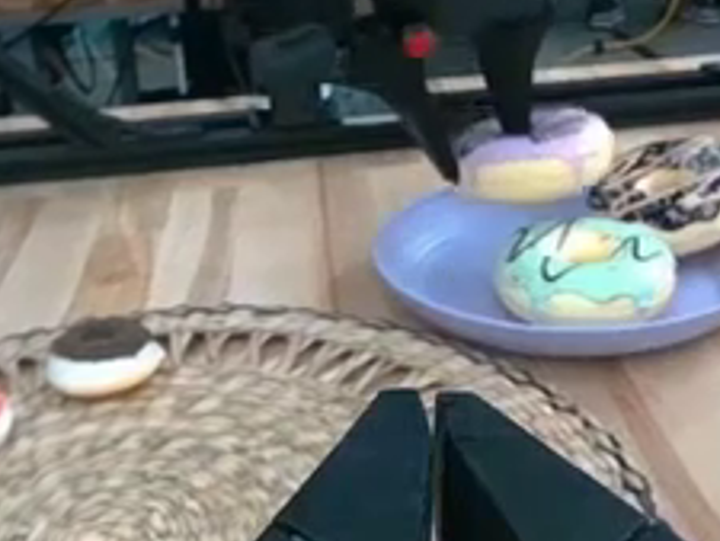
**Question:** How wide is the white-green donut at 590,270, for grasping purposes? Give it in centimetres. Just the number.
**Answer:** 7.9

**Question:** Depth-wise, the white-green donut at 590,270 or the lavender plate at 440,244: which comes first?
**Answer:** white-green donut

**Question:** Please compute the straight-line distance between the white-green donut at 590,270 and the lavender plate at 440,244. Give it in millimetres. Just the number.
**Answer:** 116

